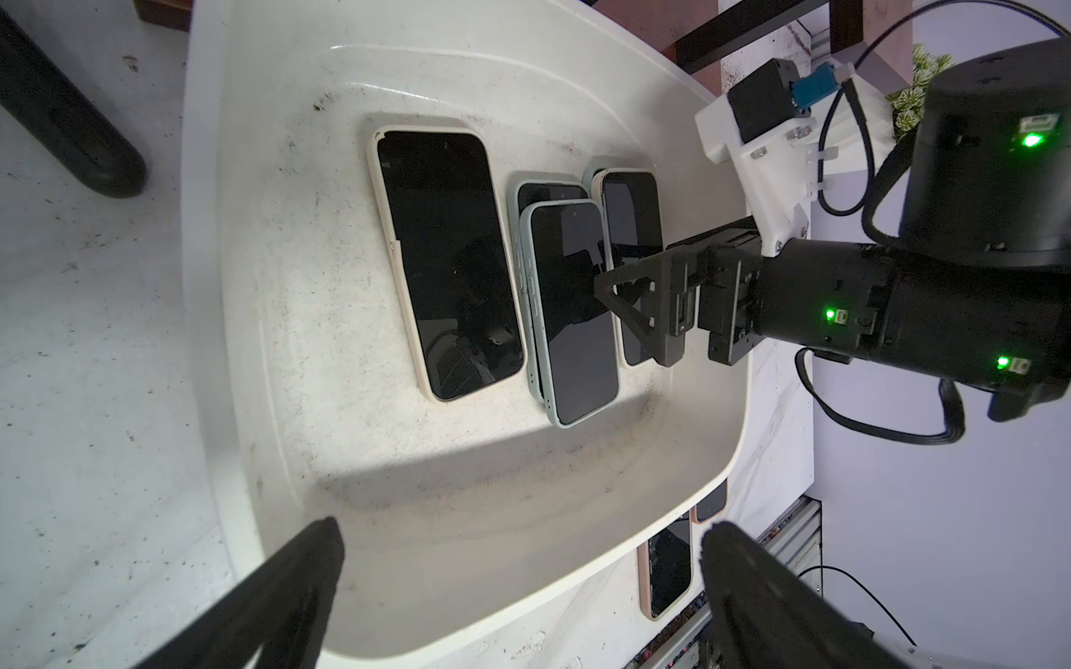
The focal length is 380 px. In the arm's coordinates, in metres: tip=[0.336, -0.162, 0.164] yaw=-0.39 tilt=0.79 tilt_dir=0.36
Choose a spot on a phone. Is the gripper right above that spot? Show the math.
Phone: at (429, 165)
Going straight down, the gripper lands at: (373, 435)
Offset right in the image ≈ 0.026 m
Offset up in the image ≈ 0.145 m
Image right, in the arm's axes = (cos(yaw), sin(yaw)) = (cos(-0.39), sin(-0.39)) = (0.925, -0.380)
Image up, in the arm's axes = (-sin(yaw), cos(yaw)) = (0.380, 0.925)
Move = offset right · image right + offset up · image up = 0.026 · (0.925, -0.380) + 0.145 · (0.380, 0.925) = (0.079, 0.124) m
Goal = tip + move = (0.336, -0.162) + (0.079, 0.124) = (0.415, -0.038) m
Length of the move = √(0.079² + 0.124²) = 0.147 m
Lined up (within 0.02 m)? 0.147 ≥ 0.02, so no
